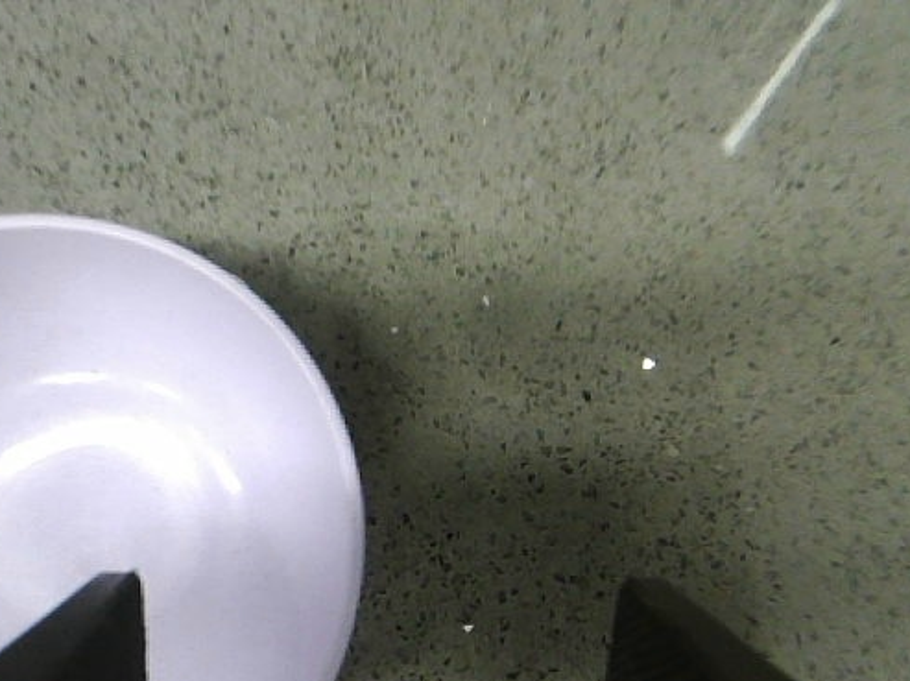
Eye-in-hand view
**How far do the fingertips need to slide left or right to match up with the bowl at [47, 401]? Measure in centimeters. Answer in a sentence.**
The lateral move that lines the hand up with the bowl at [47, 401] is 8.3 centimetres left.

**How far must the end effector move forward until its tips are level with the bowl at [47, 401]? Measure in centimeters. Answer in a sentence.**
Projected onto the approach axis, the distance from the fingertips to the bowl at [47, 401] comes to 11.3 centimetres.

